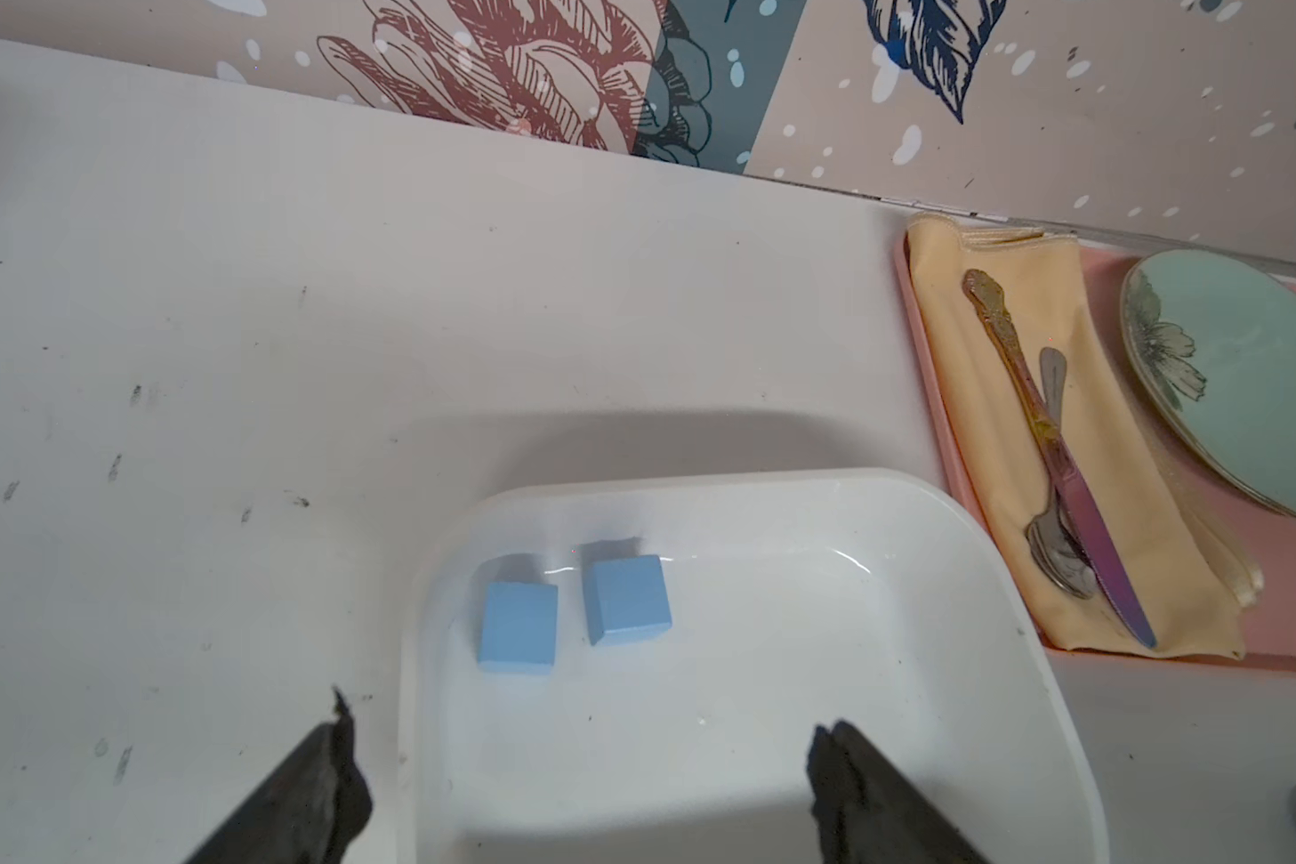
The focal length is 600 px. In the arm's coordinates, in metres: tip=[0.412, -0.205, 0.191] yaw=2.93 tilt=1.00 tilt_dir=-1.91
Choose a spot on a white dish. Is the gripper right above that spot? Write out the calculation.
White dish: pixel (744, 481)
Going straight down, the gripper lands at: (497, 764)
Error right in the image ≈ 0.091 m
Error up in the image ≈ 0.094 m
Image right, in the arm's axes = (cos(yaw), sin(yaw)) = (cos(2.93), sin(2.93)) = (-0.978, 0.210)
Image up, in the arm's axes = (-sin(yaw), cos(yaw)) = (-0.210, -0.978)
Move = error right × image right + error up × image up = 0.091 × (-0.978, 0.210) + 0.094 × (-0.210, -0.978) = (-0.109, -0.073) m
Target = tip + move = (0.412, -0.205) + (-0.109, -0.073) = (0.303, -0.278) m
Length of the move = √((-0.109)² + (-0.073)²) = 0.131 m
Lined up (within 0.02 m)? 0.131 ≥ 0.02, so no
